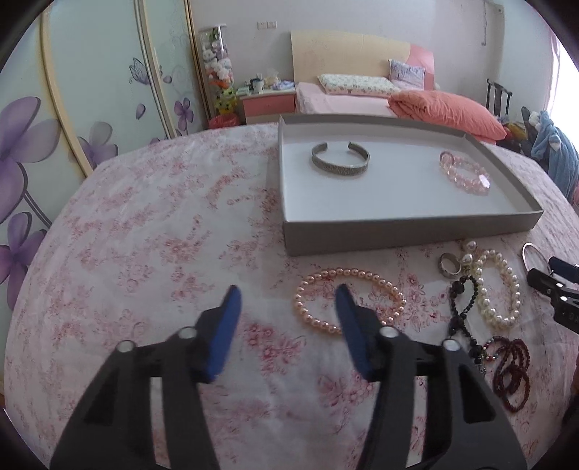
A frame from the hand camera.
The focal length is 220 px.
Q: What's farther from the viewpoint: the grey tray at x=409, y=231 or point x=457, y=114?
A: Point x=457, y=114 is further.
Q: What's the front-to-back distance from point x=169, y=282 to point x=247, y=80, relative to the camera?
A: Point x=247, y=80 is 156.8 centimetres farther back.
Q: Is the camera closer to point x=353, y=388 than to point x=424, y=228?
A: yes
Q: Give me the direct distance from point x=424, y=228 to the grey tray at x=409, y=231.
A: My estimate is 1.3 centimetres.
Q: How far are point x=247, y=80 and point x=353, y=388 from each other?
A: That's roughly 229.3 centimetres.
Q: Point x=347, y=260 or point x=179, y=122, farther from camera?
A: Point x=179, y=122 is farther.
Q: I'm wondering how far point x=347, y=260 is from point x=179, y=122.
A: Just about 170.9 centimetres.
